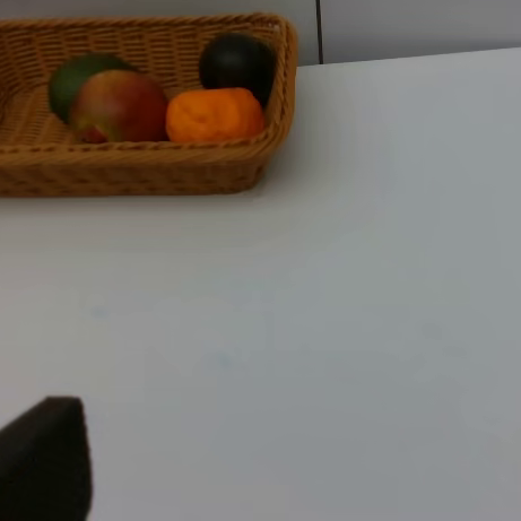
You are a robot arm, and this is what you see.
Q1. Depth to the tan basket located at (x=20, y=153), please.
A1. 48.7 cm.

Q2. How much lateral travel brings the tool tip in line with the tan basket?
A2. Left: 21.8 cm.

